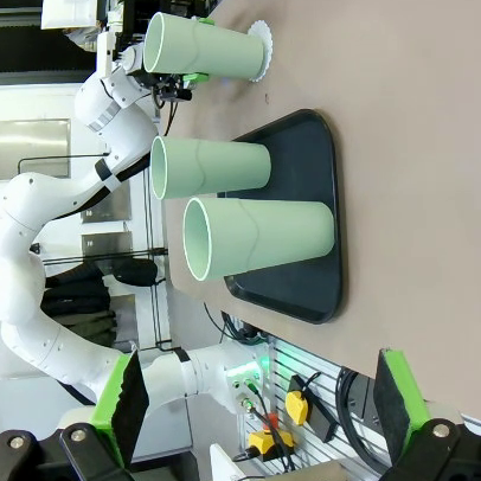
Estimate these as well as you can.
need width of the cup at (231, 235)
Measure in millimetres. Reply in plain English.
About 71 millimeters, judging by the image.

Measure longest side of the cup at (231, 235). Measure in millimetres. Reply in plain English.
Maybe 171 millimeters.

